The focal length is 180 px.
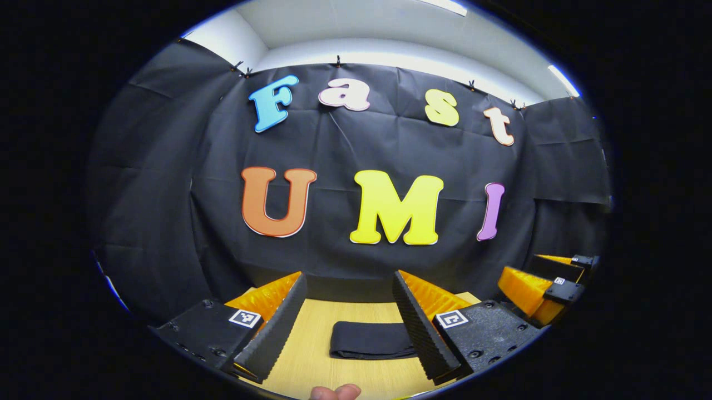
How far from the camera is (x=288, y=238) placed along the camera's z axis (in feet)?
1.855

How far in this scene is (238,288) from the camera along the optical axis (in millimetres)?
561

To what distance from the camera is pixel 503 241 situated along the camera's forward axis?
602 millimetres

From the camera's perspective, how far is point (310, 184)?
0.569 metres

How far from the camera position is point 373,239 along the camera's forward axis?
1.884 ft

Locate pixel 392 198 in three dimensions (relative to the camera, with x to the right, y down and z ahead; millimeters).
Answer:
(125, -19, 577)

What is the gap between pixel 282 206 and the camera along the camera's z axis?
56.7 centimetres

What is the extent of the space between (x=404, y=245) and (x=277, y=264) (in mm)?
453

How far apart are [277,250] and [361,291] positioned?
1.155ft

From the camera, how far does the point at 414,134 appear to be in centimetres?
57.6

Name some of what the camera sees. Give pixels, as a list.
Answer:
- light wooden table [311,344]

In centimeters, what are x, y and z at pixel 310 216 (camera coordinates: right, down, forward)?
(-14.3, 4.9, 56.8)

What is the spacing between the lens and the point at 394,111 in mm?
571

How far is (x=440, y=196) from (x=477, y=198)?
0.178 metres

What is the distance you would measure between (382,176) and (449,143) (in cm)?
32.1
